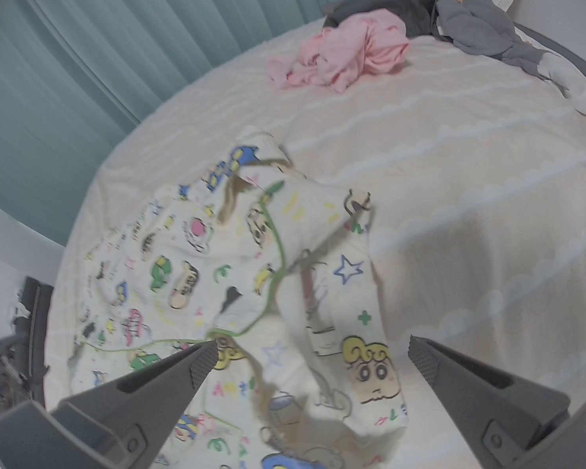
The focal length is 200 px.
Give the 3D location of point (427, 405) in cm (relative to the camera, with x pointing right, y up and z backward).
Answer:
(8.4, -10.9, -8.9)

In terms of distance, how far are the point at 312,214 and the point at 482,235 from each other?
0.436 ft

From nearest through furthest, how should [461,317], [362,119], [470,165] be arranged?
[461,317] → [470,165] → [362,119]

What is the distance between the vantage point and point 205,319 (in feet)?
0.595

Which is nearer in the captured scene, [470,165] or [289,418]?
[289,418]

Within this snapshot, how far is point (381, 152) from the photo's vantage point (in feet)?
0.616

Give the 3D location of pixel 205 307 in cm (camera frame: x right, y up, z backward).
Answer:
(-8.8, -7.1, -18.7)

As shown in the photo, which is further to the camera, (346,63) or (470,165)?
(346,63)

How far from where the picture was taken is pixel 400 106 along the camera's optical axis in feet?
0.687

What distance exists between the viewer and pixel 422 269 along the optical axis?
129 millimetres

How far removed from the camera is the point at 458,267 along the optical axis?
11.8cm

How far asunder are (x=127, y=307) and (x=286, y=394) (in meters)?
0.262

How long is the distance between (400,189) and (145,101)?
1.499m

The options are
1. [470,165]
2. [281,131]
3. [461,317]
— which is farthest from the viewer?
[281,131]

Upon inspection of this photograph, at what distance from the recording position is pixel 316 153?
8.72 inches

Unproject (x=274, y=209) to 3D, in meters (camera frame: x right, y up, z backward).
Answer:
(-0.011, 0.014, -0.118)

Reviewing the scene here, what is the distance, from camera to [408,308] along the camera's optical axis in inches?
4.83

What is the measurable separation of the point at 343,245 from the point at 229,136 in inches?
11.18

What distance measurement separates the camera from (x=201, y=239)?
0.231 metres

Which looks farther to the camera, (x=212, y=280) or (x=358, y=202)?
(x=212, y=280)

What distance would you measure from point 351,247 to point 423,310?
71 mm

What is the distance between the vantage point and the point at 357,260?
0.152m

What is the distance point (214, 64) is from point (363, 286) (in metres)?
1.408
